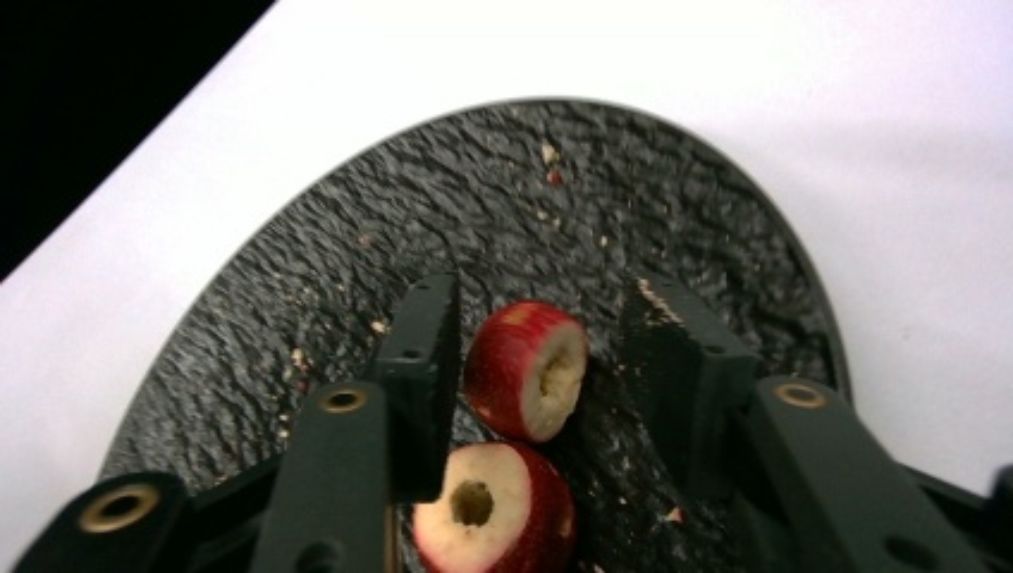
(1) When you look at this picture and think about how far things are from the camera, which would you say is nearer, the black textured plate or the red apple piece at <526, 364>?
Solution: red apple piece
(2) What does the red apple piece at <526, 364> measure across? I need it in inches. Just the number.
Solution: 1.1
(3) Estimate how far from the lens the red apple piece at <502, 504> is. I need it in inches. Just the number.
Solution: 3.7
